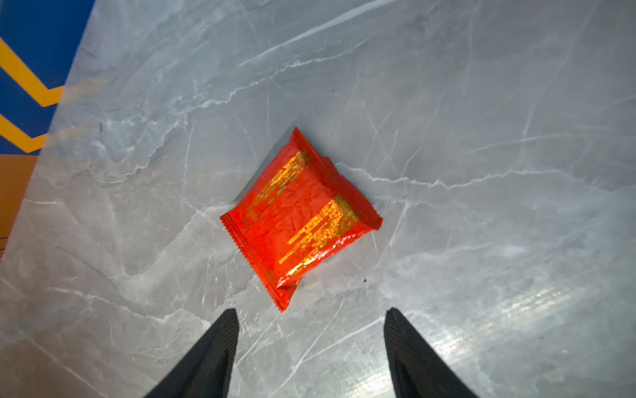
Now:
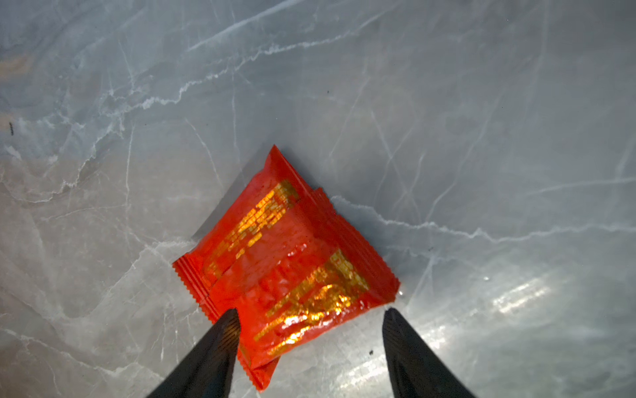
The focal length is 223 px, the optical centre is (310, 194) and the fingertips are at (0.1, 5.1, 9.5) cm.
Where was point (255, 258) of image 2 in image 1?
[281, 203]
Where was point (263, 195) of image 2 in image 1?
[288, 159]
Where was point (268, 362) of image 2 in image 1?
[289, 282]
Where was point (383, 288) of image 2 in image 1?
[371, 222]
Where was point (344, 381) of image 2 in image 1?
[344, 306]
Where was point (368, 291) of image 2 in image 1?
[360, 222]
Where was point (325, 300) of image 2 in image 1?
[330, 229]
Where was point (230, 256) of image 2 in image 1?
[264, 203]
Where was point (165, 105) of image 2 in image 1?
[219, 105]
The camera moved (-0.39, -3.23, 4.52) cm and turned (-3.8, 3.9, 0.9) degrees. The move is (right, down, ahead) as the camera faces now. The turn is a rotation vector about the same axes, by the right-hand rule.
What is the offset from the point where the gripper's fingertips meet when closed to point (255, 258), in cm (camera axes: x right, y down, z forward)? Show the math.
In image 1: (281, 203)
Lens distortion: small
Corrected for the turn = (281, 203) rotated by (3.8, -3.9, -0.9) degrees = (265, 189)
Parallax in y = 189 - 258 = -69 px
Pixels from centre = 189 - 194 = -5 px
Depth = (focal length * move down - pixels from centre * move ahead) / parallax = (223 * (-3.23) - (-5) * 4.52) / (-69) = (-720.29 - (-22.6)) / (-69) = -697.69 / (-69) = 10.1 cm
Right of the camera ~ -2.5 cm
Down from the camera ~ 2.7 cm
From the fingertips = (right, down, depth) - fingertips = (-2.5, 2.7, 10.1) - (0.1, 5.1, 9.5) = (-2.6, -2.4, 0.6) cm
Between the fingers? no
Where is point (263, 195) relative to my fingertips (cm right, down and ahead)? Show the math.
In image 1: (288, 159)
Lens distortion: small
Corrected for the turn = (288, 159) rotated by (3.8, -3.9, -0.9) degrees = (271, 144)
Parallax in y = 144 - 195 = -51 px
Pixels from centre = 144 - 194 = -50 px
Depth = (focal length * move down - pixels from centre * move ahead) / parallax = (223 * (-3.23) - (-50) * 4.52) / (-51) = (-720.29 - (-226)) / (-51) = -494.29 / (-51) = 9.7 cm
Right of the camera = (x - centre x) * depth / focal length = (263 - 310) * 9.7 / 223 = -2.0 cm
Down from the camera = (y - centre y) * depth / focal length = (195 - 194) * 9.7 / 223 = 0.0 cm
From the fingertips = (right, down, depth) - fingertips = (-2.0, 0.0, 9.7) - (0.1, 5.1, 9.5) = (-2.1, -5.1, 0.2) cm
Between the fingers? no
